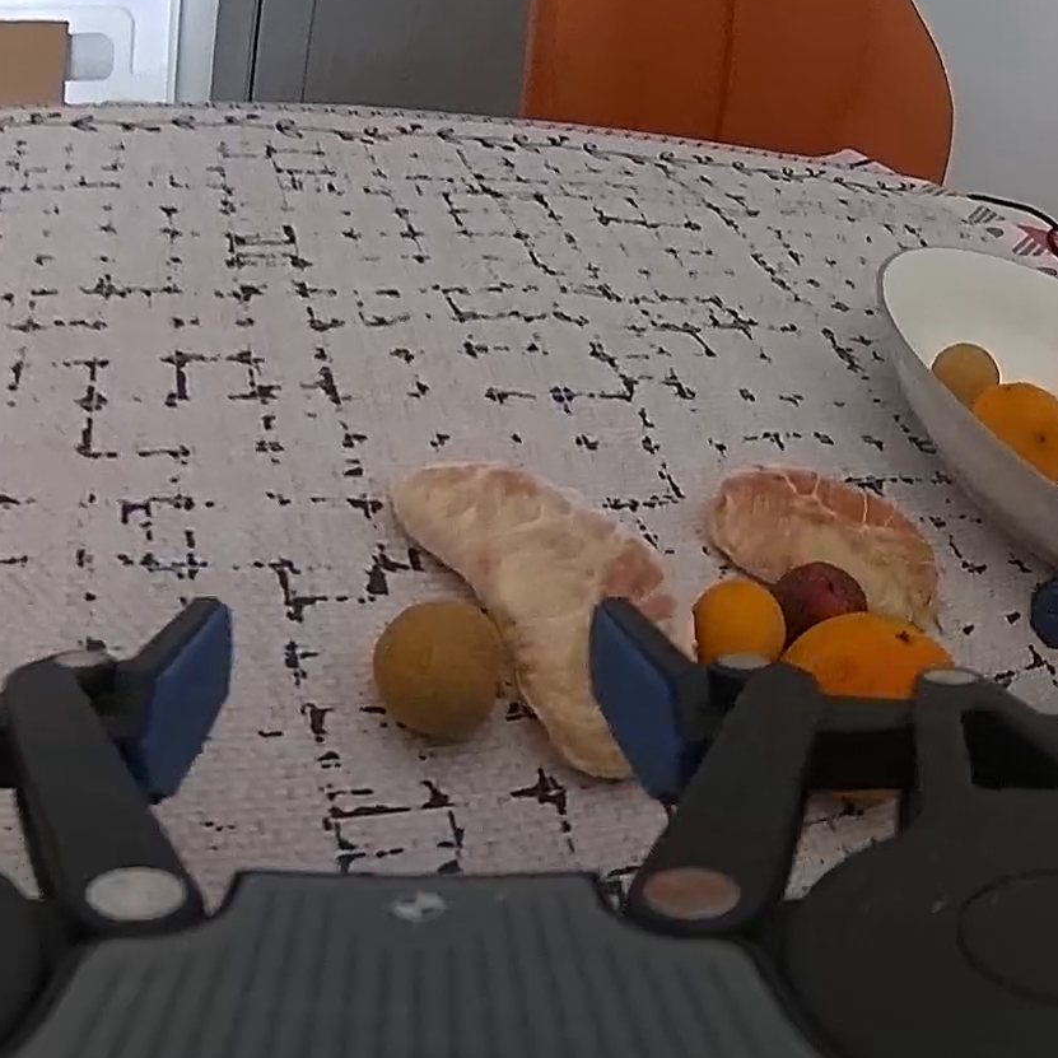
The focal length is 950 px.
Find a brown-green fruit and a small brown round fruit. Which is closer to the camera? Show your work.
Brown-green fruit: pixel (442, 648), depth ≈ 17.4 cm
Small brown round fruit: pixel (966, 367), depth ≈ 29.6 cm
Compare the depths: 17.4 < 29.6
Answer: brown-green fruit
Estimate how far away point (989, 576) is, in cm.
24.3
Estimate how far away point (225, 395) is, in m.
0.253
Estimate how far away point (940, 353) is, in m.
0.307
